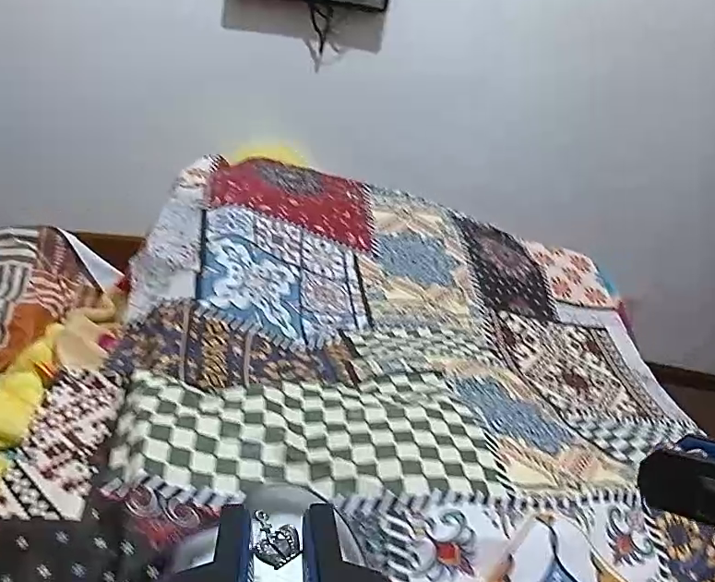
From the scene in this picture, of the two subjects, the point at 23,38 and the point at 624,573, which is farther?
the point at 23,38

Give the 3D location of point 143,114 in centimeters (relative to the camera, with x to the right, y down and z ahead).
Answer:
(-56.5, -50.2, 142.7)

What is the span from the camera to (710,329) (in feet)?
6.358

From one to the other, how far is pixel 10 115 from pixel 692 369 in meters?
2.564

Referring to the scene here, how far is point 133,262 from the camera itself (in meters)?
0.669

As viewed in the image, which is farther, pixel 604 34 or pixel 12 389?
pixel 604 34

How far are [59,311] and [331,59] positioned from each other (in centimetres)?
97.1

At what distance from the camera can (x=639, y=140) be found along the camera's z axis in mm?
1594

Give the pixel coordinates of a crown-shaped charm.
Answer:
(277, 543)

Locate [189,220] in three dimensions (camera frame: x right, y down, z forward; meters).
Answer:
(-0.211, -0.094, 0.700)

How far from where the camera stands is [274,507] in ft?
0.937

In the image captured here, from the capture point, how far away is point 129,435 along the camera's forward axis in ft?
1.061

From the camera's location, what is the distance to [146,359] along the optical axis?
50.8cm

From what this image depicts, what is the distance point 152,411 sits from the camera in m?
0.344

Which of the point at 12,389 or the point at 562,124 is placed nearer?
the point at 12,389

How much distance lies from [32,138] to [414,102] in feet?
3.523

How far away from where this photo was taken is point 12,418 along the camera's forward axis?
38.5 cm

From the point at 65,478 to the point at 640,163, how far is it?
180.1 cm
